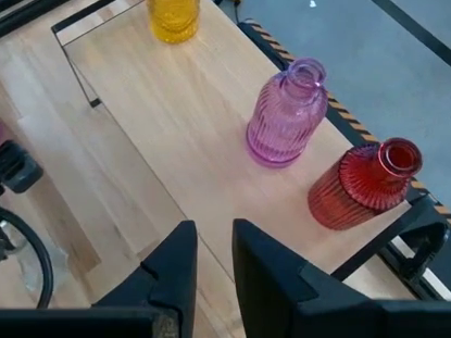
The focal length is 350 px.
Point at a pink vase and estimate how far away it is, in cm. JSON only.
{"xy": [293, 101], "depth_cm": 28.9}
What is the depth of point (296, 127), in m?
0.304
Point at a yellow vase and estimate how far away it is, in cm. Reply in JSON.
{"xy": [175, 3], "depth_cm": 38.3}
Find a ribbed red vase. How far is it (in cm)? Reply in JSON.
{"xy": [361, 188], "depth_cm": 27.5}
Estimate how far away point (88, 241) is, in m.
0.507
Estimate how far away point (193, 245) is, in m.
0.087
